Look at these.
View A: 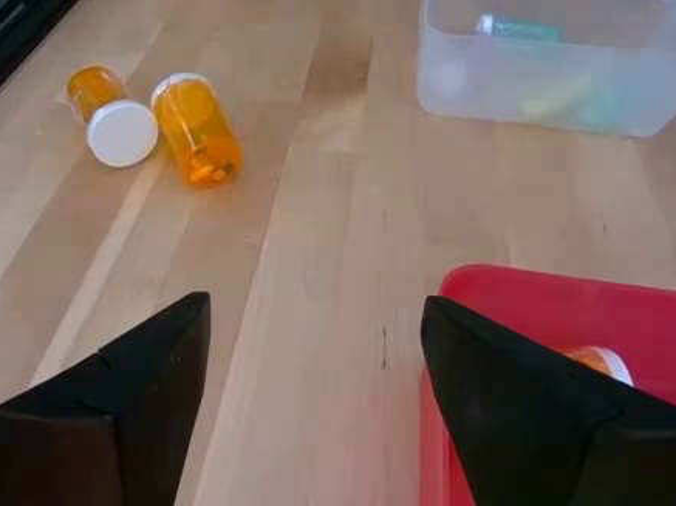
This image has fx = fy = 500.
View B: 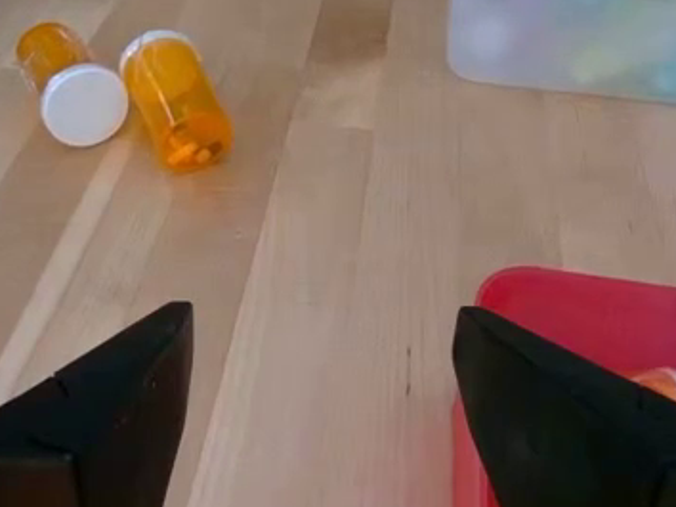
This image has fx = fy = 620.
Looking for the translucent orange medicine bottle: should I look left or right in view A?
left
